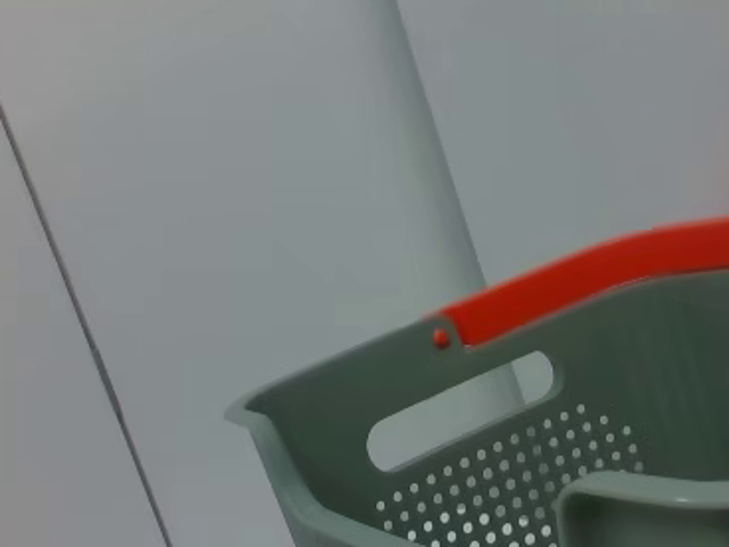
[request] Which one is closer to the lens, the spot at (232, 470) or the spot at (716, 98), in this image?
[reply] spot at (716, 98)
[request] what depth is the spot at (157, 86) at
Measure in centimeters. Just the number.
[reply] 85
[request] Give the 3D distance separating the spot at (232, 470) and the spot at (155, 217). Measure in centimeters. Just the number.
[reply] 19
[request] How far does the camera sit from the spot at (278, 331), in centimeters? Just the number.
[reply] 89
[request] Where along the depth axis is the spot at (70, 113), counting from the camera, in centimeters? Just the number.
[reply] 83
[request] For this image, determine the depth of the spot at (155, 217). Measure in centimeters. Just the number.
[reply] 85
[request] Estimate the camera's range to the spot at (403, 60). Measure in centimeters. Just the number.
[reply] 92
